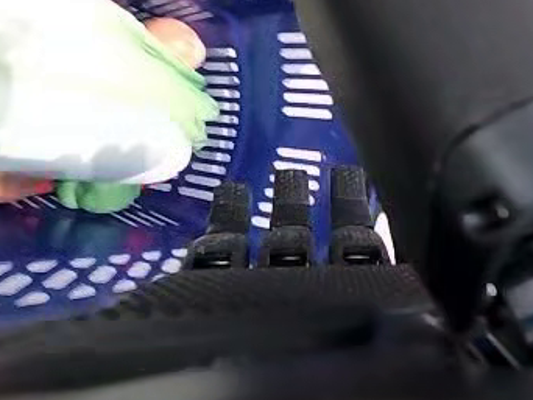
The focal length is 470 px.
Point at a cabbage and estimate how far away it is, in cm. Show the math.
Pixel: (19, 77)
Opposite edges: (1, 170), (23, 63)
Size in pixels = √((23 − 1)² + (170 − 63)²) = 109 px
Actual size ≈ 8.3 cm
Distance from the camera = focal length × actual size ÷ size in pixels = 470 × 8.3 ÷ 109 = 35.8 cm
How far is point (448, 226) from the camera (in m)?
0.05
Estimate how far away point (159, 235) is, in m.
0.41
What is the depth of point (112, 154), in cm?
39.6
